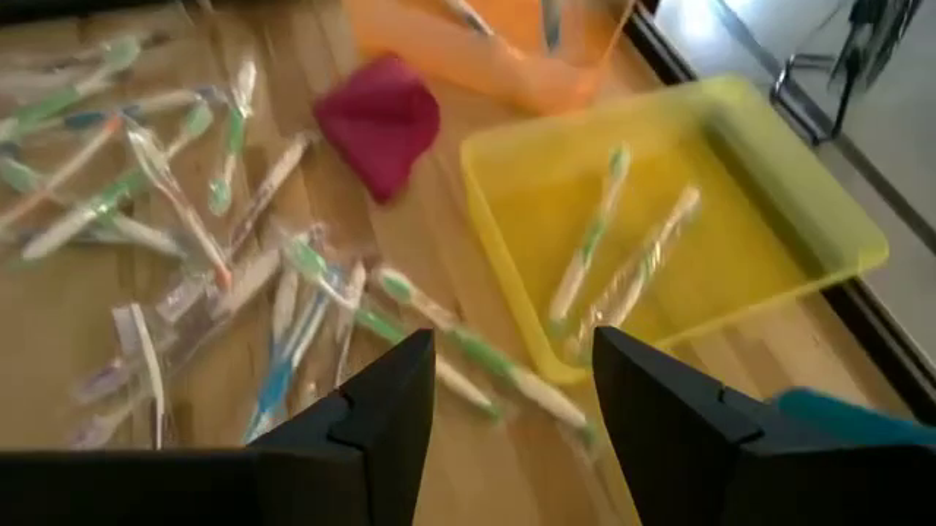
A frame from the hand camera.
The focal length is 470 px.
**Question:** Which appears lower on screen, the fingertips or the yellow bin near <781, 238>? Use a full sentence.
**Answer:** In the image, the fingertips appear lower than the yellow bin near <781, 238>.

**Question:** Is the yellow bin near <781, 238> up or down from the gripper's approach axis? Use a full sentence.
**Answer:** It's down.

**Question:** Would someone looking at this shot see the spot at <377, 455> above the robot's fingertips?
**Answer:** No.

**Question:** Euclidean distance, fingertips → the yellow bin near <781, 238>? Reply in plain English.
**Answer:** Distance from the fingertips to the yellow bin near <781, 238>: 36.5 cm.

